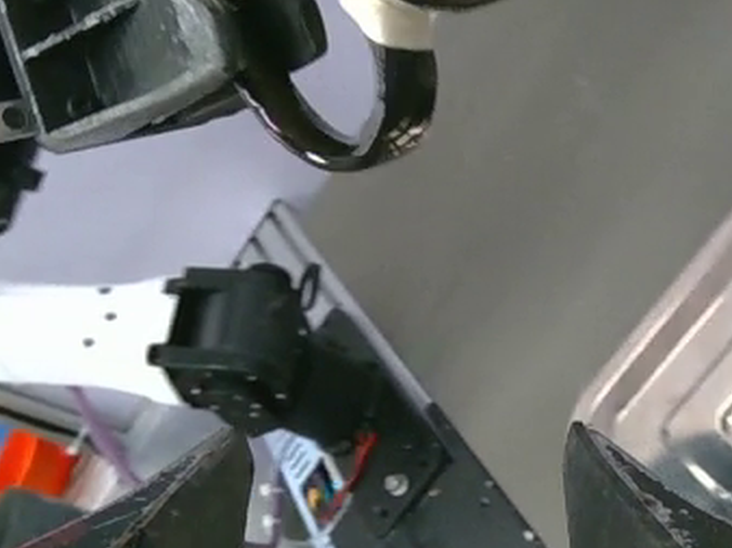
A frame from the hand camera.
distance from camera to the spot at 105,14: 20.3 centimetres.
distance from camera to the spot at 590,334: 45.9 centimetres.
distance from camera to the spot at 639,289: 44.6 centimetres.
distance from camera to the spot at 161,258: 82.7 centimetres.
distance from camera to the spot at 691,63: 48.8 centimetres.
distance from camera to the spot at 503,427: 48.0 centimetres.
